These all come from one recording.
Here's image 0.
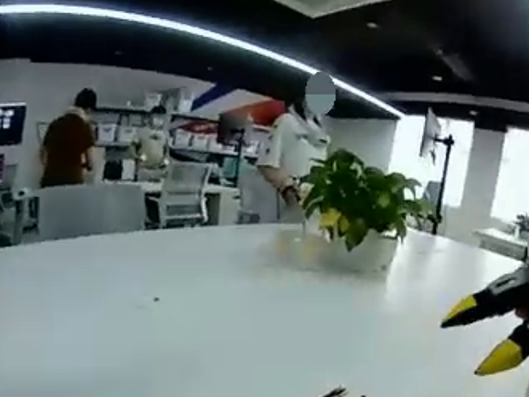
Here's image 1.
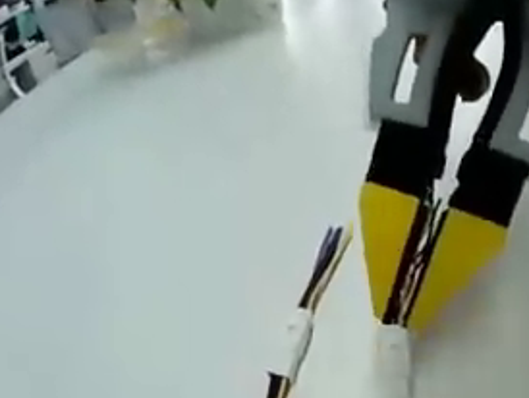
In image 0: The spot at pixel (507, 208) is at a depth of 4.22 meters.
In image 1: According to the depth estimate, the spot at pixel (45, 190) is 0.41 meters from the camera.
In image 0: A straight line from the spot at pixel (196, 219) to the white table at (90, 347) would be 2.86 meters long.
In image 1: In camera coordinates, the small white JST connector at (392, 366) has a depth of 0.13 meters.
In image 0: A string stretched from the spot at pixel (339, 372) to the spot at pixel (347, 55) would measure 4.87 meters.
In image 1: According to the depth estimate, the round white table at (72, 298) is 0.26 meters from the camera.
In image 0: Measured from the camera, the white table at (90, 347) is 0.41 meters away.
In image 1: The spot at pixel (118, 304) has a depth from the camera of 0.24 meters.
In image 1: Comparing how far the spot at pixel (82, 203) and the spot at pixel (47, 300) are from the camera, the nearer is the spot at pixel (47, 300).
